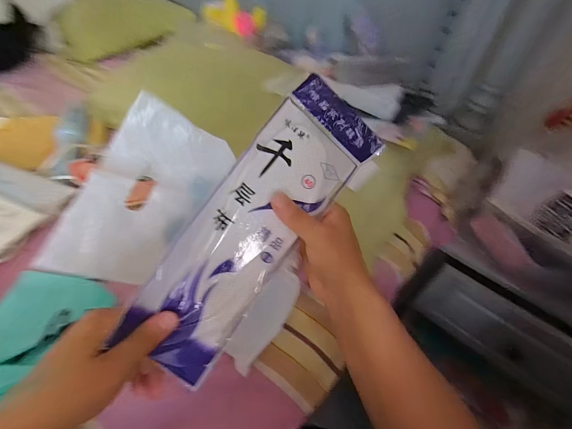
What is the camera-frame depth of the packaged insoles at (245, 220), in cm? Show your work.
Opposite edges: (349, 105), (153, 360)
Actual span parallel to the image plane ≈ 28.7 cm
Apparent span = sqrt((349 - 153)^2 + (360 - 105)^2) = 322 px
Focal length ≈ 270 px
Distance from the camera = focal length * actual span / apparent span = 270 * 28.7 / 322 = 24.1 cm
